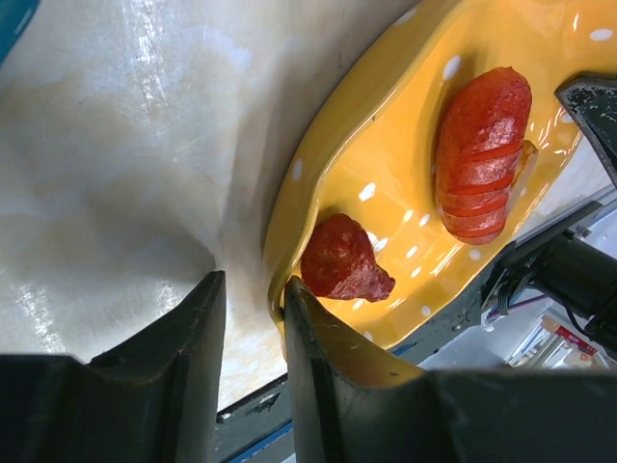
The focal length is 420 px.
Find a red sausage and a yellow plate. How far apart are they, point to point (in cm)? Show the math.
Red sausage: pixel (483, 127), depth ≈ 14.2 cm
Yellow plate: pixel (359, 174), depth ≈ 15.1 cm
Gap in the image plane ≈ 4.4 cm
Depth gap = 15.1 - 14.2 = 0.9 cm
Total distance = √(gap in the image plane² + depth gap²) = √(4.4² + 0.9²) = 4.5 cm
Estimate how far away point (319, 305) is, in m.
0.11
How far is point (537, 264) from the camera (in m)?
0.40
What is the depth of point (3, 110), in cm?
8.2
